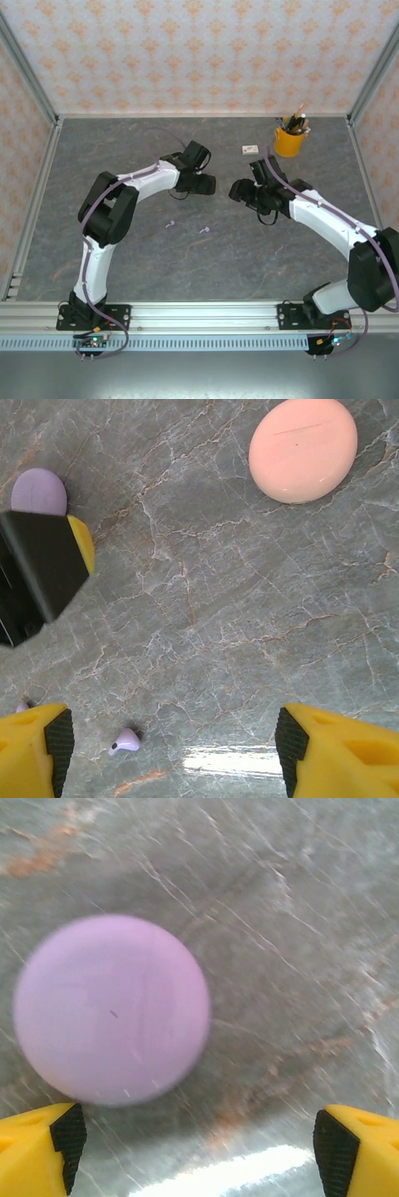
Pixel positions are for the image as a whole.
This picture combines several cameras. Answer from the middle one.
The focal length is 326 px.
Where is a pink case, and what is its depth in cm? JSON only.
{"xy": [304, 449], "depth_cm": 15.0}
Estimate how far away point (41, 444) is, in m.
0.257
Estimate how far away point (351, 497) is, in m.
0.160
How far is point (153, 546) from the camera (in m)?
0.215
